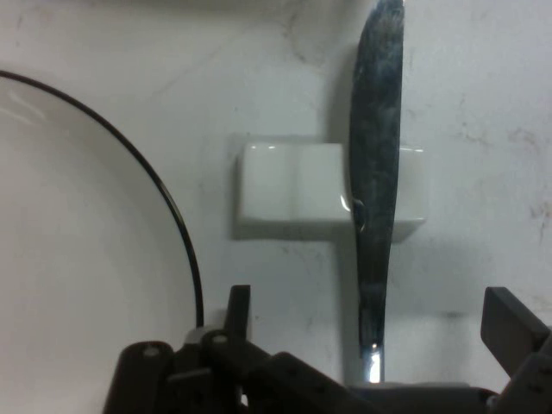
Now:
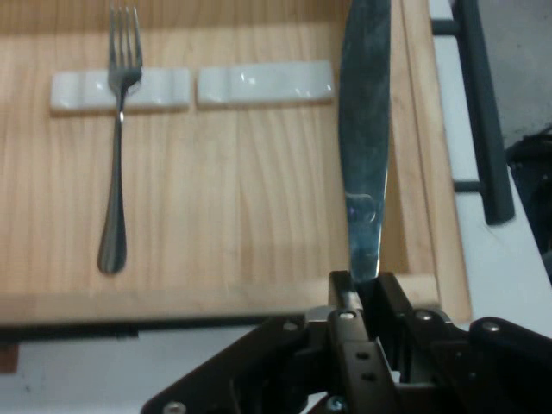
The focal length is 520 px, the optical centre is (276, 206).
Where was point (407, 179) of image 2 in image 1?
out of view
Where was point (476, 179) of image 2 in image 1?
out of view
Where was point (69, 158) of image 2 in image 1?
out of view
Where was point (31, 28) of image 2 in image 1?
out of view
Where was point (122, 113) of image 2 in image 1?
out of view
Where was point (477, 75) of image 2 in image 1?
out of view
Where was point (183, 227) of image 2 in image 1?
out of view
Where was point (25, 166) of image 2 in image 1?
out of view
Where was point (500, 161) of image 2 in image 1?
out of view
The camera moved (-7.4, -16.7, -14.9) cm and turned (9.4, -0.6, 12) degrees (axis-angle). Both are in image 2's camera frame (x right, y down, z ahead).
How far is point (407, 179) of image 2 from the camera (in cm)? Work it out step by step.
In image 1: out of view, so can't triangulate
Depth ≈ 32.2 cm
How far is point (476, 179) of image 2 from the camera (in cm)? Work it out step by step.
In image 1: out of view, so can't triangulate
Depth ≈ 39.3 cm
